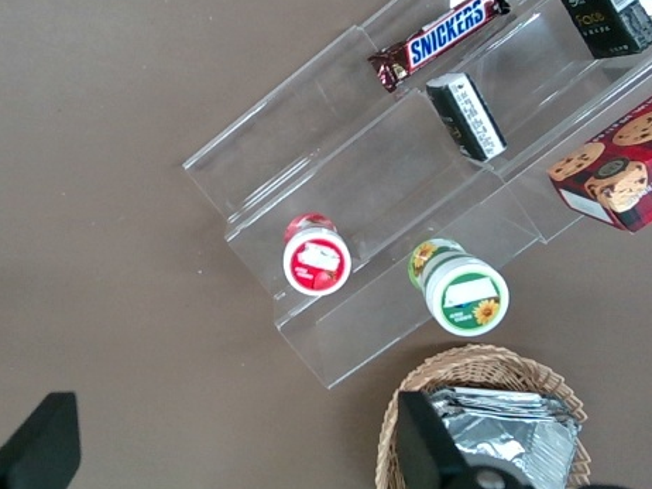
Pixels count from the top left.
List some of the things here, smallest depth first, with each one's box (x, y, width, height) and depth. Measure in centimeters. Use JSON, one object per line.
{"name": "green white jar", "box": [408, 239, 101, 97], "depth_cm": 37.0}
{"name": "red white jar", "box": [284, 213, 67, 84], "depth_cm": 40.3}
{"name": "chocolate bar", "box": [426, 73, 79, 88], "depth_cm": 43.5}
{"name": "clear plastic bin", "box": [275, 172, 266, 215], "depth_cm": 57.2}

